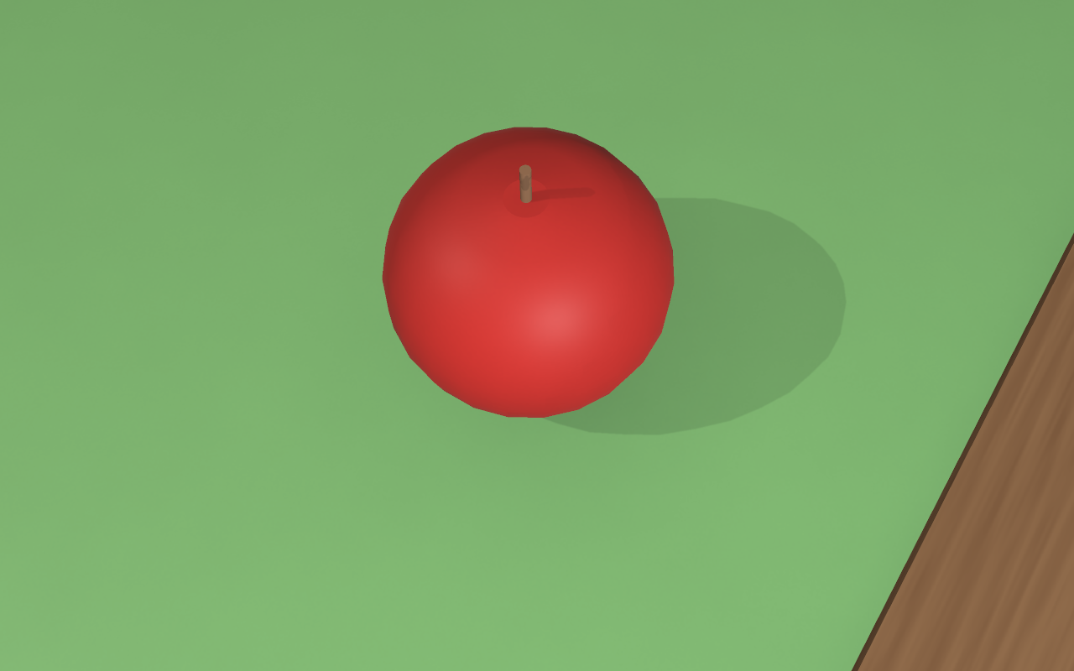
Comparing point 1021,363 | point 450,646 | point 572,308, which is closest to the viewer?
point 572,308

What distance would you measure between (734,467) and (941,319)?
2.86 inches

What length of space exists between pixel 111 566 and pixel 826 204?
0.698 ft

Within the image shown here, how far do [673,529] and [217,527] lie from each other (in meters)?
0.112

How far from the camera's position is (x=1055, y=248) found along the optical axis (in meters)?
0.288

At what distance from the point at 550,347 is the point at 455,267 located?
0.026 meters

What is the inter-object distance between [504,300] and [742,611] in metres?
0.095

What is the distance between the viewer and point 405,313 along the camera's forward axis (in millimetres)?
230

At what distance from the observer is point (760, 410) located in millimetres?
267

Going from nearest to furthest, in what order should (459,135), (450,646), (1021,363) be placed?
(450,646), (1021,363), (459,135)

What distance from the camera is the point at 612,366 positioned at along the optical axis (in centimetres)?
23.0

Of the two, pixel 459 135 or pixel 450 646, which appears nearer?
pixel 450 646

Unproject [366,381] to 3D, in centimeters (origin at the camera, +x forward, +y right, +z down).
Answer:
(27.1, -4.5, 1.2)

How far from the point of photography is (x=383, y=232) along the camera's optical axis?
0.958 feet

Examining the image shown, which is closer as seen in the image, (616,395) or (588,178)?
(588,178)

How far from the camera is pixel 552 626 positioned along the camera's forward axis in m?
0.243

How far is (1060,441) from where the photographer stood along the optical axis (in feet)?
0.832

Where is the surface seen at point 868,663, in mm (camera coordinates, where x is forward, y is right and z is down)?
(231, 74, 73)

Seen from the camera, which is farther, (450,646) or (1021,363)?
(1021,363)

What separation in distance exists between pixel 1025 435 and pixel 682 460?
84 millimetres

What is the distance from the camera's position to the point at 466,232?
21.9cm

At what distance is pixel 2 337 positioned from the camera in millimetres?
278

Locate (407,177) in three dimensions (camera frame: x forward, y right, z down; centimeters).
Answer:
(30.0, -3.8, -4.6)
